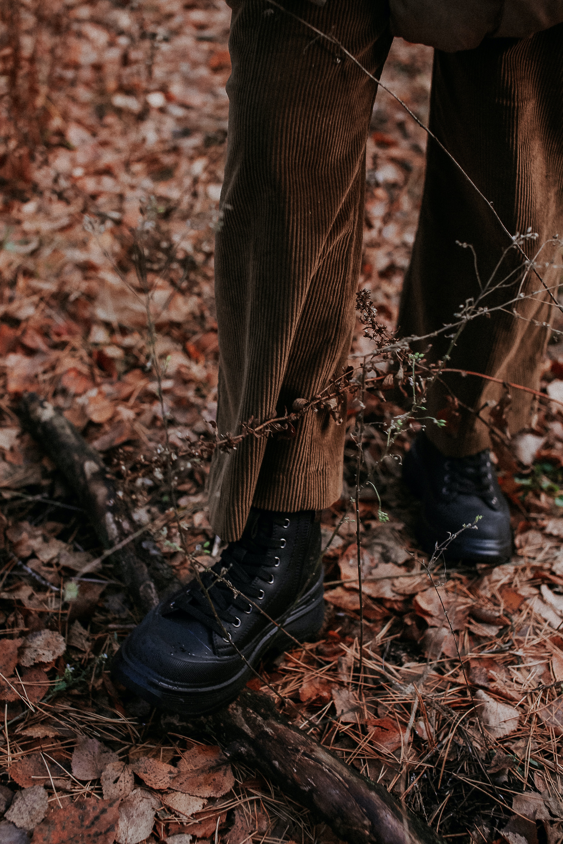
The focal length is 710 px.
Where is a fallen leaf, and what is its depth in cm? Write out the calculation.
Pixel: (203, 772)
Edges: (178, 771), (232, 774)
Apparent span = √((232 − 178)² + (774 − 771)²) = 54 px
True span ≈ 6.2 cm
Depth = focal length × true span ÷ apparent span = 710 × 6.2 ÷ 54 = 81.5 cm
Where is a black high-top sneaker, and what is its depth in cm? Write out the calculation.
Pixel: (233, 624)
Edges: (140, 696), (319, 534)
Apparent span = √((319 − 140)² + (696 − 534)²) = 241 px
True span ≈ 30.1 cm
Depth = focal length × true span ÷ apparent span = 710 × 30.1 ÷ 241 = 88.7 cm
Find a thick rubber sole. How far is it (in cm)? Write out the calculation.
Pixel: (230, 689)
Edges: (140, 697), (322, 618)
Apparent span = √((322 − 140)² + (697 − 618)²) = 198 px
True span ≈ 23.7 cm
Depth = focal length × true span ÷ apparent span = 710 × 23.7 ÷ 198 = 85.0 cm
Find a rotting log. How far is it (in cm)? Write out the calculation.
Pixel: (100, 502)
Edges: (29, 392), (159, 598)
Apparent span = √((159 − 29)² + (598 − 392)²) = 244 px
True span ≈ 36.1 cm
Depth = focal length × true span ÷ apparent span = 710 × 36.1 ÷ 244 = 105.0 cm
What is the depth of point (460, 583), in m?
1.045
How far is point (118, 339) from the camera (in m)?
1.417
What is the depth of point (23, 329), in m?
1.410
